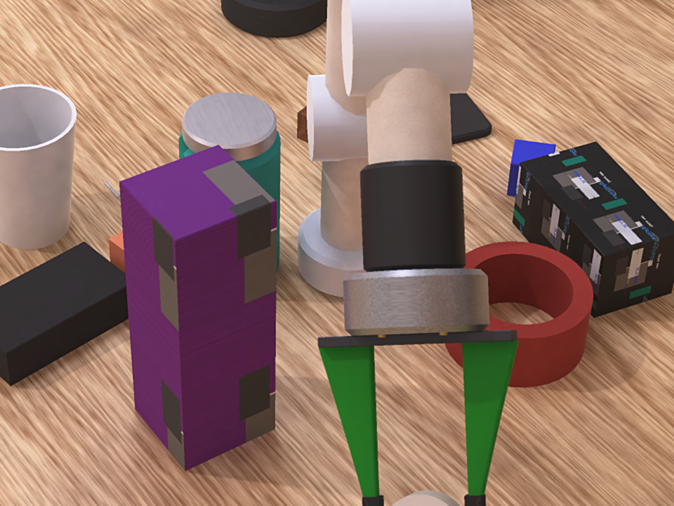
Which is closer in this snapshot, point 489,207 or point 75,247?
point 75,247

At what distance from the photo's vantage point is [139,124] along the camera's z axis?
1416mm

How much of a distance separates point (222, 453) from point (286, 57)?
48.1cm

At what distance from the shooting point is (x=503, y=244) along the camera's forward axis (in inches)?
48.61

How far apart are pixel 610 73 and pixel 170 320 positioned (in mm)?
606

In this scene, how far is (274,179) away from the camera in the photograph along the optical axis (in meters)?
1.205

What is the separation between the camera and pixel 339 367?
0.928m

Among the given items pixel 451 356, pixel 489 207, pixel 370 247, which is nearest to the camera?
pixel 370 247

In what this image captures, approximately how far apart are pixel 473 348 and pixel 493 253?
323mm

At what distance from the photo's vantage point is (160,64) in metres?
1.485

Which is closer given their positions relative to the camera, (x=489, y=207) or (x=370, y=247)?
(x=370, y=247)

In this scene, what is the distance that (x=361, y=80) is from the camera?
912 mm

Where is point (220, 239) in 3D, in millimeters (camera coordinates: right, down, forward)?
(-70, -8, 1011)

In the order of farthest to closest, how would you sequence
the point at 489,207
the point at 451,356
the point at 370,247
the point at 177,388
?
the point at 489,207, the point at 451,356, the point at 177,388, the point at 370,247

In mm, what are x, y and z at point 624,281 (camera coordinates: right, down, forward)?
(212, 21, 1235)

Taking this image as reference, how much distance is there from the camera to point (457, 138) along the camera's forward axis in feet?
4.601

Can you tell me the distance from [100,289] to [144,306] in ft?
0.472

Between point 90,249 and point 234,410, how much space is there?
201mm

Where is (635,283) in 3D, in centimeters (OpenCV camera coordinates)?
(22.1, 2.3, 124.3)

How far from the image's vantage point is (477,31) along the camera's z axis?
1541 mm

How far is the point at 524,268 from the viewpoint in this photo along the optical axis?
1235mm

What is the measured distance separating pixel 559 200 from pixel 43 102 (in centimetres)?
39.8
